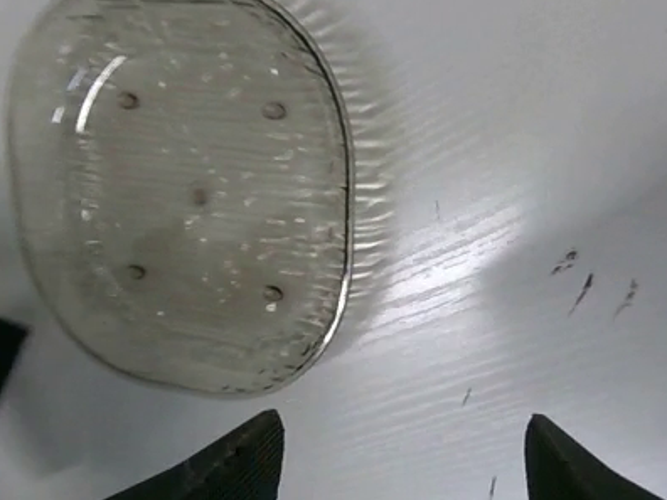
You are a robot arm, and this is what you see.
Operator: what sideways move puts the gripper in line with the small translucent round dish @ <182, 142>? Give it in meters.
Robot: left 0.086 meters
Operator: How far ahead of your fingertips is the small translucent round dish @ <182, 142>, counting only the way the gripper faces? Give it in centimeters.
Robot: 13.2 centimeters
